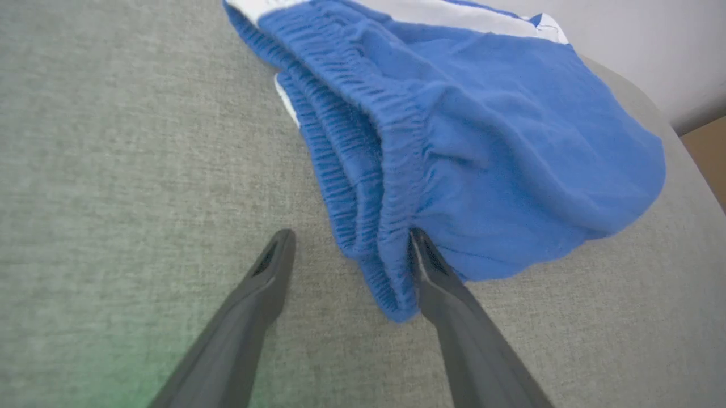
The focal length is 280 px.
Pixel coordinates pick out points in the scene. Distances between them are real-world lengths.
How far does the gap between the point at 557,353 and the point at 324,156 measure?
0.151 meters

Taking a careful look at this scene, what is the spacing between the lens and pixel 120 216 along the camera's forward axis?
3.22 inches

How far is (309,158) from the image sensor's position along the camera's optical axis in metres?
0.116

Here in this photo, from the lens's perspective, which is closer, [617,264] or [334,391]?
[334,391]

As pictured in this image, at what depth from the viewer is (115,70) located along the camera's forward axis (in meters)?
0.097

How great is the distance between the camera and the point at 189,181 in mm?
93

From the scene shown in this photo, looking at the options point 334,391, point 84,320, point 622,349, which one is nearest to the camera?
point 84,320

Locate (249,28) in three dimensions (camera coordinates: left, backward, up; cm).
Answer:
(4.9, -11.8, 8.2)

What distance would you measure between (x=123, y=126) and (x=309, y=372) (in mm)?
104

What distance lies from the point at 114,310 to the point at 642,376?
267mm

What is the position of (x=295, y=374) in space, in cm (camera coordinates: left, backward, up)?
(2.1, -8.8, -5.1)

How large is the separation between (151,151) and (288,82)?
58 millimetres

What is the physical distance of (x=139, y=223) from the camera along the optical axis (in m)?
0.083

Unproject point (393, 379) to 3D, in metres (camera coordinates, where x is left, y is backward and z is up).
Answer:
(-0.011, -0.102, -0.061)

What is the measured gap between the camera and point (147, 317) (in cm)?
7.6

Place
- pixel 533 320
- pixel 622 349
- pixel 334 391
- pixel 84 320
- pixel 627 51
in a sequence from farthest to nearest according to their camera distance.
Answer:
1. pixel 627 51
2. pixel 622 349
3. pixel 533 320
4. pixel 334 391
5. pixel 84 320

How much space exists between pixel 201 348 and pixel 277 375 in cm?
3.2

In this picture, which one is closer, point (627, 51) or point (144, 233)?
point (144, 233)

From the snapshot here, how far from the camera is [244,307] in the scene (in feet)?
0.239

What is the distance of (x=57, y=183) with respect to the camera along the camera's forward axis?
3.08 inches

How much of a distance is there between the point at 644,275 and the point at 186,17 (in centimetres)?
31.9

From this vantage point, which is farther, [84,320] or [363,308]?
[363,308]

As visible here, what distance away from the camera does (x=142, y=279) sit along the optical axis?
0.259ft
